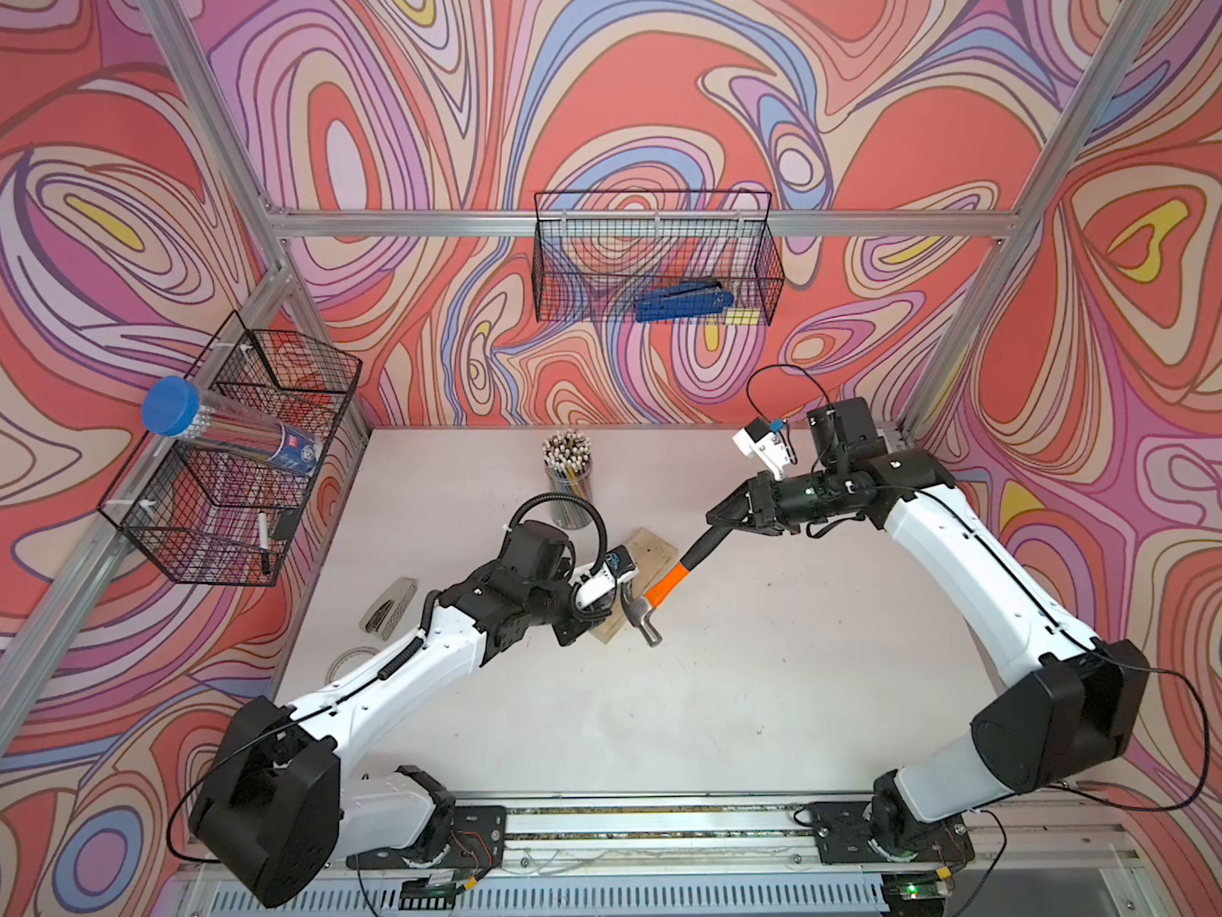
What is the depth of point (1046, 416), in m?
0.87
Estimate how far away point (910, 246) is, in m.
0.97
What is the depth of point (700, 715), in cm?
85.8
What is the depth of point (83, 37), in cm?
61.1
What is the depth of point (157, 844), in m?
0.70
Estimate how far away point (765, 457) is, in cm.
71.0
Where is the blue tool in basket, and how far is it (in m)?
(679, 299), 0.837 m
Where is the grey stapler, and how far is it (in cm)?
(383, 613), 92.6 cm
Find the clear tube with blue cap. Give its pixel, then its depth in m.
(174, 406), 0.631 m
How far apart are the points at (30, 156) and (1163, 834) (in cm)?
145.2
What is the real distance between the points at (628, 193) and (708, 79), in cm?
18.6
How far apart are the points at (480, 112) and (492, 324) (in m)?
0.35
